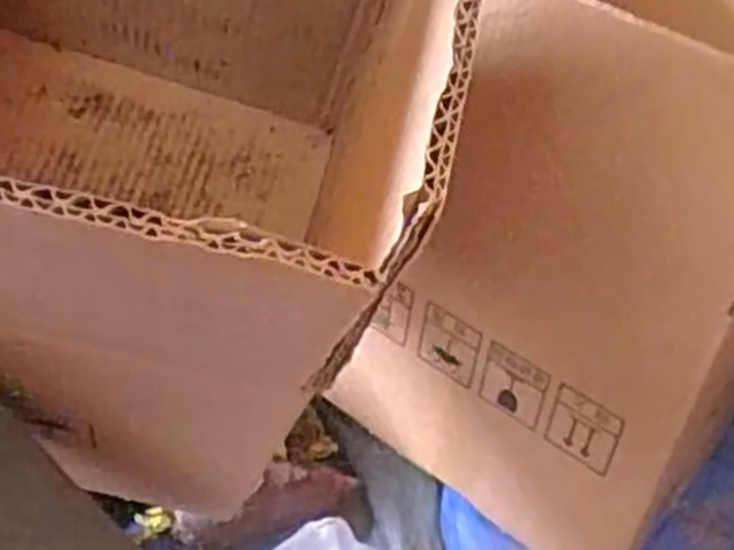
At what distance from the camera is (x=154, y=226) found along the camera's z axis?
0.205 m

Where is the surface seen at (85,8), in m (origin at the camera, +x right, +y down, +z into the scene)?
(-0.202, -0.191, 0.686)

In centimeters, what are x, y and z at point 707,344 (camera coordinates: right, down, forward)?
(21.7, 4.4, 60.5)

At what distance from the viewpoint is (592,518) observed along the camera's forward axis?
74.8cm

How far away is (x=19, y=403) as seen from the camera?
0.450 meters

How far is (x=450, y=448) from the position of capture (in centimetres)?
82.4

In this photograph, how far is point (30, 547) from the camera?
432 millimetres

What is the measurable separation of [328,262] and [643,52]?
40.0 centimetres

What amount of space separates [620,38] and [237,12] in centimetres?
26.5

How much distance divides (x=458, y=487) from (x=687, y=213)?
357 mm

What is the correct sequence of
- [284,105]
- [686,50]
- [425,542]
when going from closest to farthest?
1. [686,50]
2. [284,105]
3. [425,542]

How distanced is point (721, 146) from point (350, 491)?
1.478 feet

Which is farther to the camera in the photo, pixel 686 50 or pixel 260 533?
pixel 260 533

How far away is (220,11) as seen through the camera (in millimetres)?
663

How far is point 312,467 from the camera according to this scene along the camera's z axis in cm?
83.2

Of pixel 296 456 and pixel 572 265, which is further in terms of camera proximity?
pixel 296 456

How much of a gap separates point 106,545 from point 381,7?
1.208ft

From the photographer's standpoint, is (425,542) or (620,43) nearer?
(620,43)

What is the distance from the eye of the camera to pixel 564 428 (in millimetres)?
721

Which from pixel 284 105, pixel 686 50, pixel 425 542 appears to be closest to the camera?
pixel 686 50

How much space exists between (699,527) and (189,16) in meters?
0.606

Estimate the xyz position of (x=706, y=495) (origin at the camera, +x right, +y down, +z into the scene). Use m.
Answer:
(0.310, 0.201, 0.877)

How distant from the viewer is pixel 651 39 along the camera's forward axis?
54.0 centimetres
